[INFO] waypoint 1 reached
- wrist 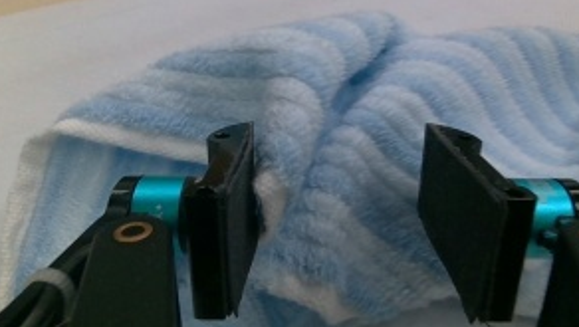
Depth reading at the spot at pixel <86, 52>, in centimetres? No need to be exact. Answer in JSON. {"estimate_cm": 21}
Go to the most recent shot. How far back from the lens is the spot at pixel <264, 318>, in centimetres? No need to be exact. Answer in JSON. {"estimate_cm": 13}
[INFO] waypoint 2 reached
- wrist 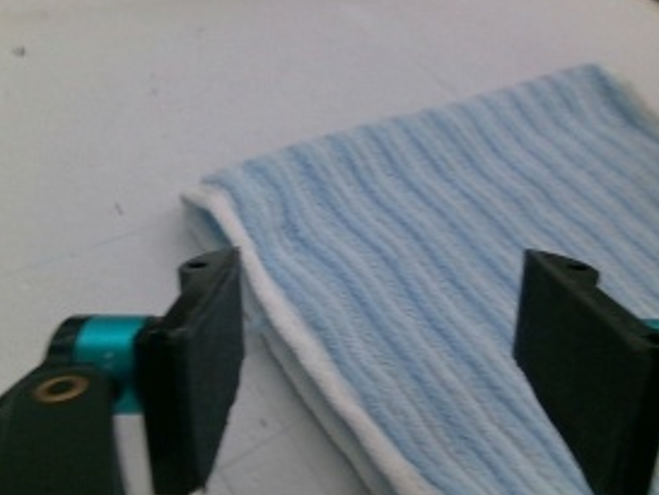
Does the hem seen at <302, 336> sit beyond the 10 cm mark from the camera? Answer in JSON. {"estimate": true}
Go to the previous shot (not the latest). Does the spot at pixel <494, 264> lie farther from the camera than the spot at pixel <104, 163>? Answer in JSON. {"estimate": false}
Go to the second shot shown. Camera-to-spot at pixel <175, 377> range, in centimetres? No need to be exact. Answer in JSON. {"estimate_cm": 7}
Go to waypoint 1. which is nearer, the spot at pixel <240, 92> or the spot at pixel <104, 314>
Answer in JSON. {"estimate": "spot at pixel <104, 314>"}
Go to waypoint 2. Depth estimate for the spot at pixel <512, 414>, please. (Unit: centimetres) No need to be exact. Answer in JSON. {"estimate_cm": 16}
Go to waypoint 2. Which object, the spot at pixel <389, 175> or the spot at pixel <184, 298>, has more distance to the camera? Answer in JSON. {"estimate": "spot at pixel <389, 175>"}
